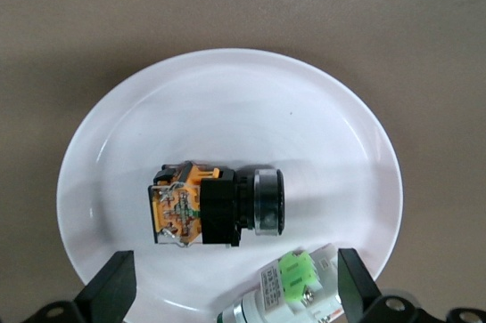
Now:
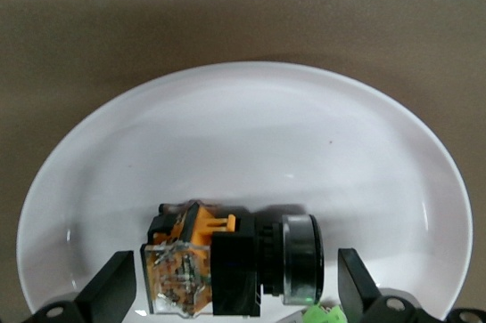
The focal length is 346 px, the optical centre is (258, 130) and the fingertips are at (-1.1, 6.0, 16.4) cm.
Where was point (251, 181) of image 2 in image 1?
[231, 145]
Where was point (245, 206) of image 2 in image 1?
[228, 166]
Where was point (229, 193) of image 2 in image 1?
[216, 155]
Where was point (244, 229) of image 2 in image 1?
[225, 177]
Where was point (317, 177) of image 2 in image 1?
[283, 141]
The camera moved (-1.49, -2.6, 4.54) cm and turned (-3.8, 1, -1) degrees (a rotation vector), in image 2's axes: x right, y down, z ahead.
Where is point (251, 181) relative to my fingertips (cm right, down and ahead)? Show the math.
Same point in image 1: (231, 145)
Lens distortion: small
Corrected for the turn = (231, 145) rotated by (3.8, -1, 1) degrees = (225, 122)
Shift in y = 122 - 181 = -59 px
Pixels from centre = 122 - 130 = -8 px
Depth = (focal length * move down - pixels from centre * move ahead) / shift = (346 * (-2.6) - (-8) * 4.54) / (-59) = (-899.6 - (-36.32)) / (-59) = -863.28 / (-59) = 14.6 cm
Right of the camera = (x - centre x) * depth / focal length = (251 - 258) * 14.6 / 346 = -0.3 cm
Down from the camera = (y - centre y) * depth / focal length = (181 - 130) * 14.6 / 346 = 2.2 cm
From the fingertips = (right, down, depth) - fingertips = (-0.3, 2.2, 14.6) - (-1.1, 6.0, 16.4) = (0.8, -3.8, -1.8) cm
Between the fingers? no
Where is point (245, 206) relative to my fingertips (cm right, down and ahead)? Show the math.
Same point in image 1: (228, 166)
Lens distortion: small
Corrected for the turn = (228, 166) rotated by (3.8, -1, 1) degrees = (222, 142)
Shift in y = 142 - 206 = -64 px
Pixels from centre = 142 - 130 = 12 px
Depth = (focal length * move down - pixels from centre * move ahead) / shift = (346 * (-2.6) - 12 * 4.54) / (-64) = (-899.6 - 54.48) / (-64) = -954.08 / (-64) = 14.9 cm
Right of the camera = (x - centre x) * depth / focal length = (245 - 258) * 14.9 / 346 = -0.6 cm
Down from the camera = (y - centre y) * depth / focal length = (206 - 130) * 14.9 / 346 = 3.3 cm
From the fingertips = (right, down, depth) - fingertips = (-0.6, 3.3, 14.9) - (-1.1, 6.0, 16.4) = (0.5, -2.7, -1.5) cm
Between the fingers? no
